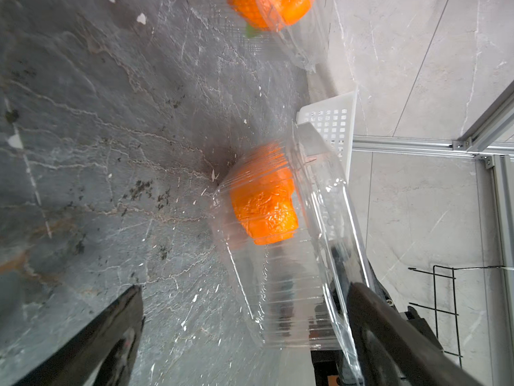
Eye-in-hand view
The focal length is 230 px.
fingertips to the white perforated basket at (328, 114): 0.379 meters.
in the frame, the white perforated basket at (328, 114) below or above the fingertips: Above.
